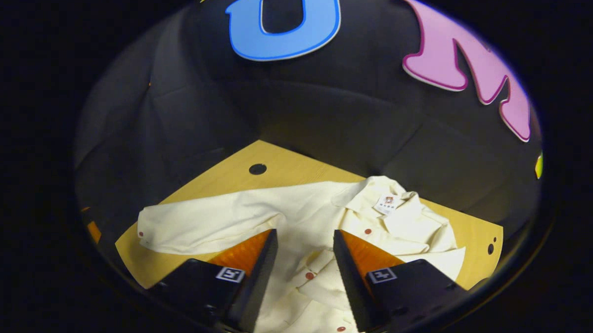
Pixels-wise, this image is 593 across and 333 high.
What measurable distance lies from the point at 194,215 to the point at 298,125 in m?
0.375

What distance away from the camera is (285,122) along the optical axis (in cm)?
42.9

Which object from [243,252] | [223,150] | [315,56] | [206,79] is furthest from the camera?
[223,150]

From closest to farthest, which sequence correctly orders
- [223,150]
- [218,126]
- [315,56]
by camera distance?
[315,56]
[218,126]
[223,150]

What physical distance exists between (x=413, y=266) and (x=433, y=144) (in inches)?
11.97

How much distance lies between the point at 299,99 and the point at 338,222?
320 mm

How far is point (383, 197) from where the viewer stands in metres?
0.346

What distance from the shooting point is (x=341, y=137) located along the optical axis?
1.207 feet

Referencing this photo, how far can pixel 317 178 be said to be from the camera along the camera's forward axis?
432 mm

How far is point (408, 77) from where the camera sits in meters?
0.177

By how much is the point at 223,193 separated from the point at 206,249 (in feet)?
0.612

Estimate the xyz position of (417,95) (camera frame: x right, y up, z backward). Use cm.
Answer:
(21.2, 14.6, -19.2)

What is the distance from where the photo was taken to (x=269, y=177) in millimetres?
440

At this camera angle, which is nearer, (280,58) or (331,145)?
(280,58)

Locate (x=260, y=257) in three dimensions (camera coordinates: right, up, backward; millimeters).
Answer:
(-26, -73, -93)

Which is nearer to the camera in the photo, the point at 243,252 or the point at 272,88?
the point at 243,252

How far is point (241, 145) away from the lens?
1.861 feet

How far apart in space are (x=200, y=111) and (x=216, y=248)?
45.5 centimetres

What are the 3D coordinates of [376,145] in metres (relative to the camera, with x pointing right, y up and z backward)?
(0.183, 0.055, -0.330)

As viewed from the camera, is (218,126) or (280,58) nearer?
(280,58)

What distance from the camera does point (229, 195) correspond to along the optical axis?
37.2cm

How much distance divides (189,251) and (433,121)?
0.574m

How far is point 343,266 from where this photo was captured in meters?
0.090
